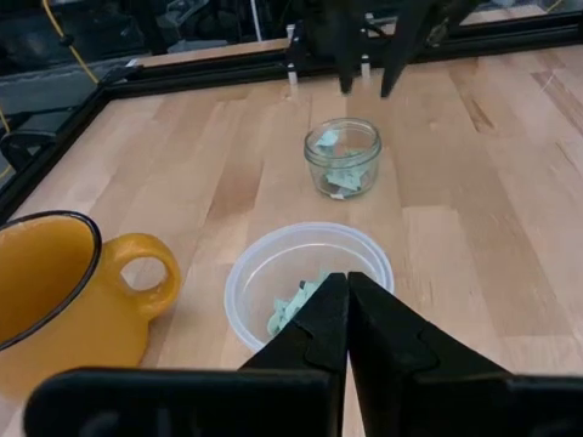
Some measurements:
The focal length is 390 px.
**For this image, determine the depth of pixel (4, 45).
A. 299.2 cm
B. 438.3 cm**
A.

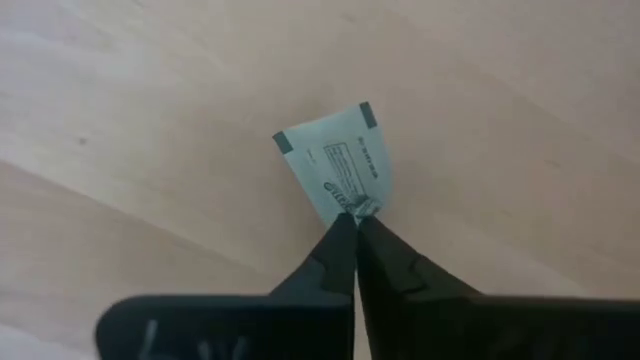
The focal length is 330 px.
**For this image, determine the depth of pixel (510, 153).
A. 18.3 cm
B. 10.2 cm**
B.

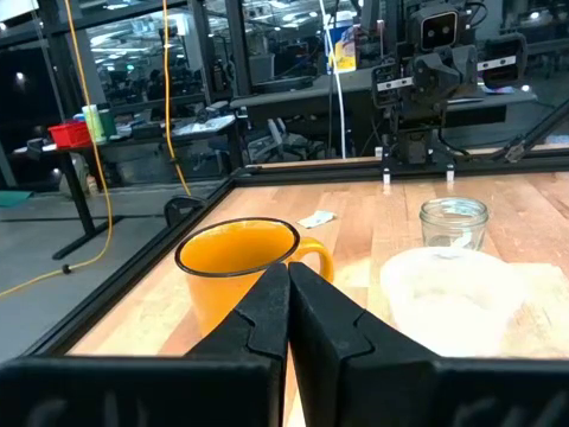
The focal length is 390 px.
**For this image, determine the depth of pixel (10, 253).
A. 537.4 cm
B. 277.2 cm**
B.

